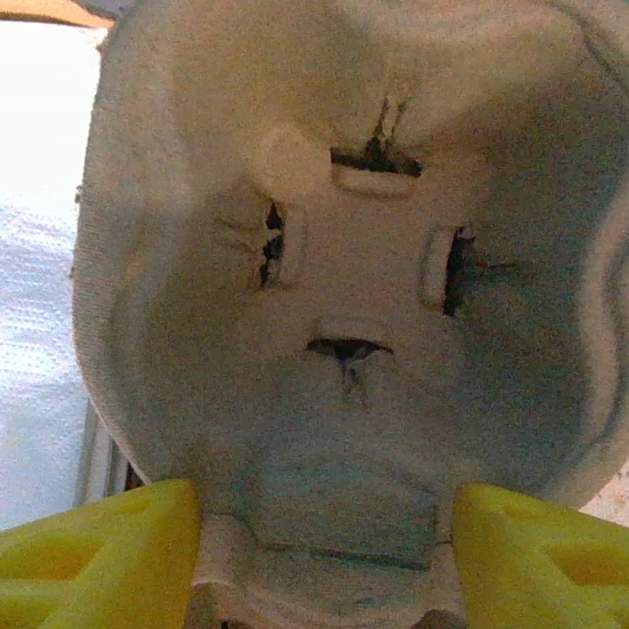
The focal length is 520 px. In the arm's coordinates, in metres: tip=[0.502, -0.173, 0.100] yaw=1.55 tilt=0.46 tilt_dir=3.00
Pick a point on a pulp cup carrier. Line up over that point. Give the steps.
Pulp cup carrier: at (371, 267)
Where the gripper would land: (324, 509)
Error right in the image ≈ 0.013 m
Error up in the image ≈ 0.046 m
Image right, in the arm's axes = (cos(yaw), sin(yaw)) = (cos(1.55), sin(1.55)) = (0.021, 1.000)
Image up, in the arm's axes = (-sin(yaw), cos(yaw)) = (-1.000, 0.021)
Move = error right * image right + error up * image up = 0.013 * (0.021, 1.000) + 0.046 * (-1.000, 0.021) = (-0.046, 0.014) m
Target = tip + move = (0.502, -0.173) + (-0.046, 0.014) = (0.456, -0.159) m
Length of the move = sqrt((-0.046)^2 + 0.014^2) = 0.048 m
Already lined up (within 0.02 m)? 0.048 >= 0.02, so no
